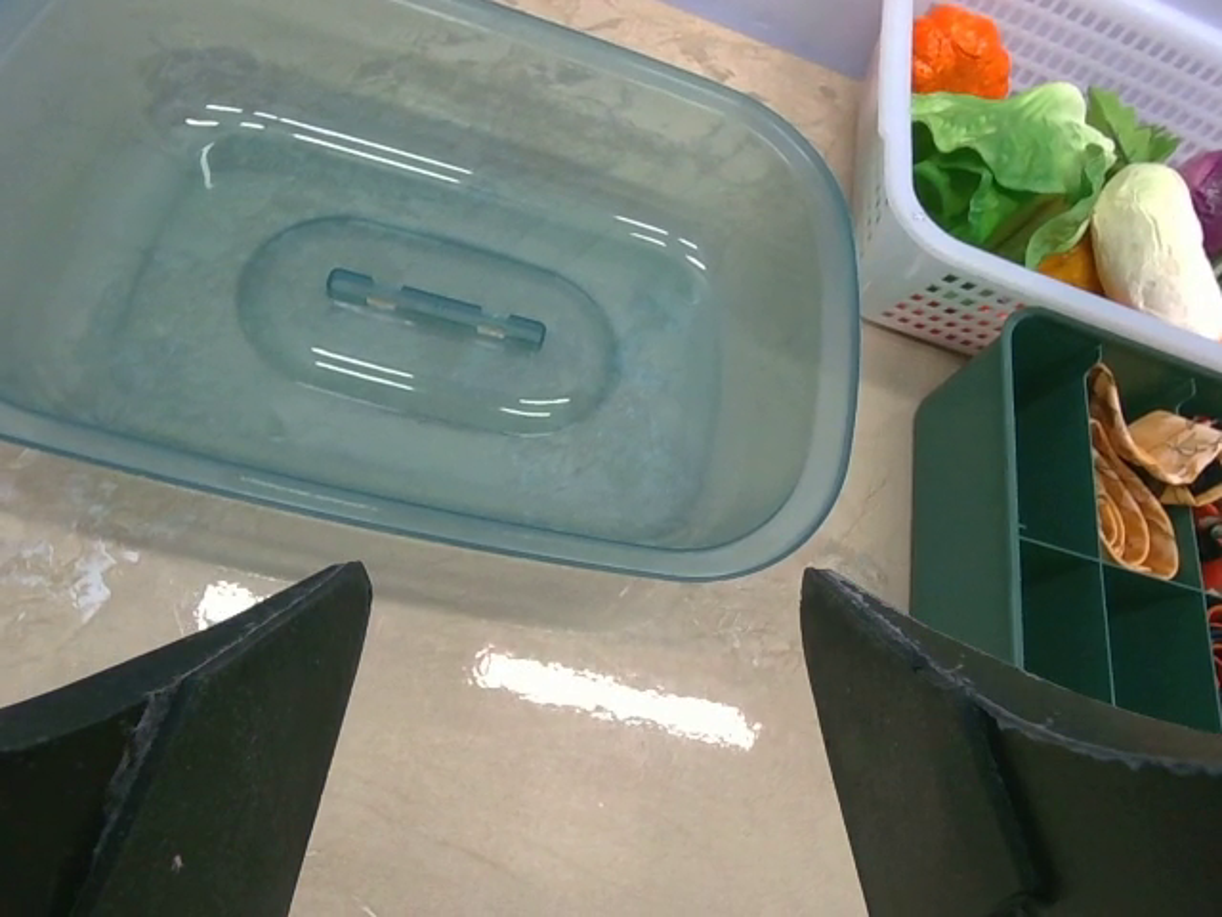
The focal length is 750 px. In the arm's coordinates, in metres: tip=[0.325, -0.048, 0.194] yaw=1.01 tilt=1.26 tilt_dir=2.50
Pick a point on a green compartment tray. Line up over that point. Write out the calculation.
Green compartment tray: pixel (1016, 581)
Spot straight below the gripper: (490, 690)
Error right in the picture ≈ 0.198 m
Error up in the picture ≈ 0.038 m
Picture right, in the arm's axes = (cos(yaw), sin(yaw)) = (cos(1.01), sin(1.01)) = (0.532, 0.847)
Picture up, in the arm's axes = (-sin(yaw), cos(yaw)) = (-0.847, 0.532)
Move = error right × picture right + error up × picture up = 0.198 × (0.532, 0.847) + 0.038 × (-0.847, 0.532) = (0.073, 0.188) m
New position = tip + move = (0.325, -0.048) + (0.073, 0.188) = (0.398, 0.140) m
Length of the move = √(0.073² + 0.188²) = 0.202 m
Lined up before moving (within 0.02 m)? 0.202 ≥ 0.02, so no
